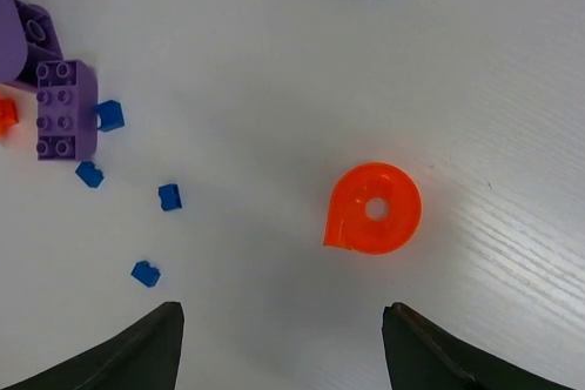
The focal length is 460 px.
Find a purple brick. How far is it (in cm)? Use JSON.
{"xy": [66, 82], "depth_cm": 29.0}
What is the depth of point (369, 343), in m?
0.261
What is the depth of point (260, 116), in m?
0.271
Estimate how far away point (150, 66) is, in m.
0.290
